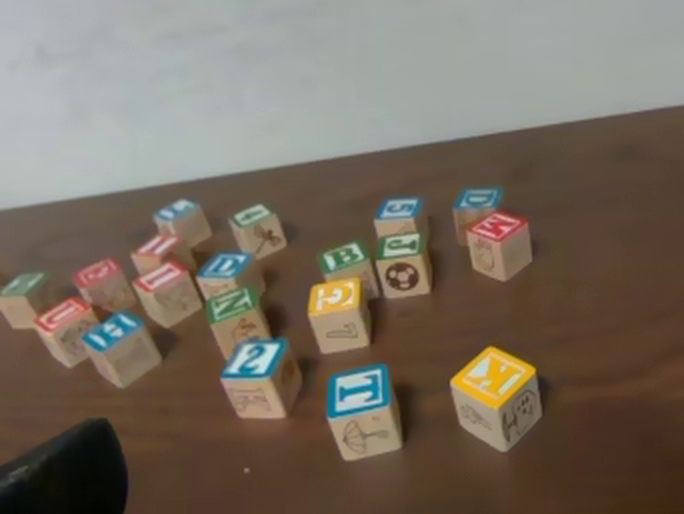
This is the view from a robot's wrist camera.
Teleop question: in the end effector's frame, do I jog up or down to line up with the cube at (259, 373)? In the tool frame, pointing straight at the cube at (259, 373) requires the gripper to move down.
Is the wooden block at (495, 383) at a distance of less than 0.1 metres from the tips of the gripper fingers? no
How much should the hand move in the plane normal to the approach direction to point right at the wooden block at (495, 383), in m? In the end effector's frame, pointing the fingers straight at the wooden block at (495, 383) calls for a shift of 0.025 metres to the right and 0.111 metres down.
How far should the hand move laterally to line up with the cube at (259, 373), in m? Measured left/right from the fingertips, the cube at (259, 373) sits 0.092 metres to the left.
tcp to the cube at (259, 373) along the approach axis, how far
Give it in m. Depth-wise, along the approach, the cube at (259, 373) lies in front of the fingers by 0.199 metres.
